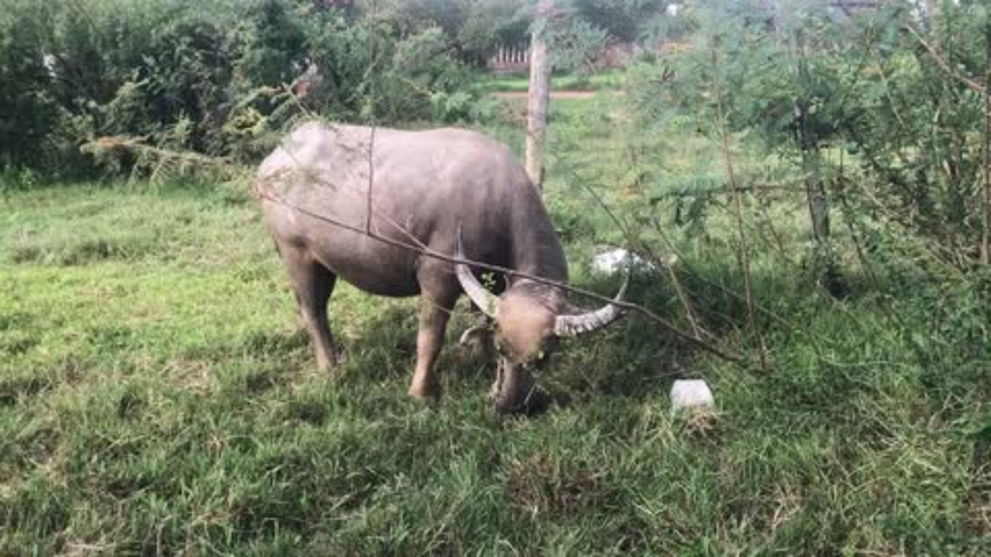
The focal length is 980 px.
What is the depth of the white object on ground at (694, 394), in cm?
436.3
